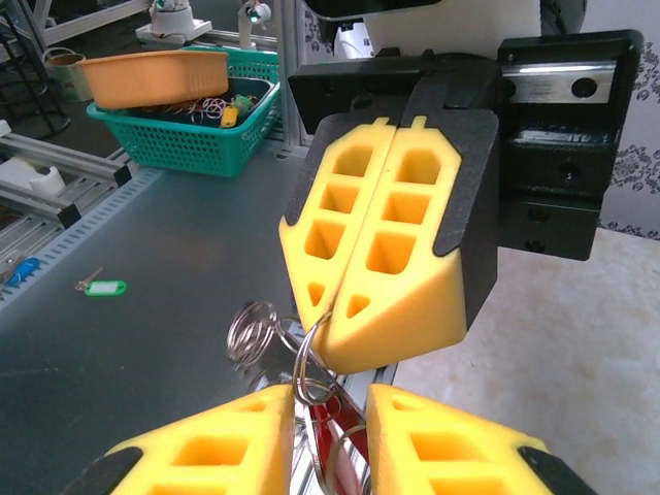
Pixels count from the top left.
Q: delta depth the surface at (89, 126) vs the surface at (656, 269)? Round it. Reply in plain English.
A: Behind the surface at (656, 269), at a greater camera distance, sits the surface at (89, 126), by 206cm.
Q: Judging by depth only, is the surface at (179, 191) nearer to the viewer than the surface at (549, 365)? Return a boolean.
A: false
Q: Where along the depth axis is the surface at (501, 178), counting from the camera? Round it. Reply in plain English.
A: Relative to the camera, the surface at (501, 178) sits at a depth of 13cm.
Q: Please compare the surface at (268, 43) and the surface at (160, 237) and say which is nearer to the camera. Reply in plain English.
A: The surface at (268, 43) and the surface at (160, 237) differ in depth, and the closer of them is the surface at (160, 237).
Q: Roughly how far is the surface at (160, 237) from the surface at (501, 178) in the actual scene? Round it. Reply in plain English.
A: The surface at (160, 237) and the surface at (501, 178) sit about 53cm from each other.
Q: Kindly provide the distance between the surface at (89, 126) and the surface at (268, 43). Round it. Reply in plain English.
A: The vector from the surface at (89, 126) to the surface at (268, 43) has a length of 205cm.
